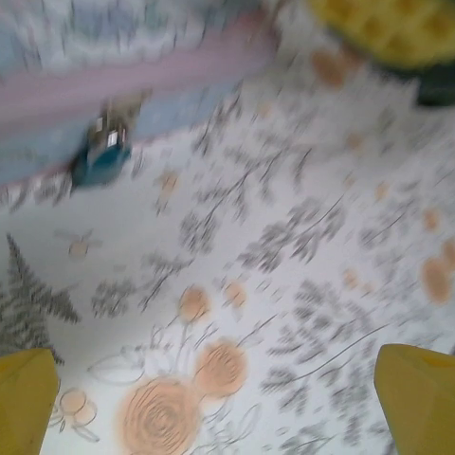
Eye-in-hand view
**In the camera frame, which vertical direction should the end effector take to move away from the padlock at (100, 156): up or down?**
Down

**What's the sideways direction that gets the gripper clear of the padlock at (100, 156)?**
Right

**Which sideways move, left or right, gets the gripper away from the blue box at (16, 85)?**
Right

